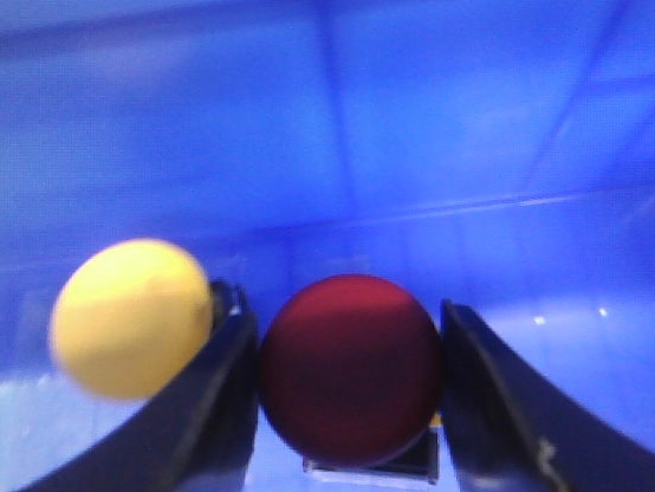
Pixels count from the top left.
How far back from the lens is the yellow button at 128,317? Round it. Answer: 14cm
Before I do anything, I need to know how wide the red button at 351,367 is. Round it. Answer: 3cm
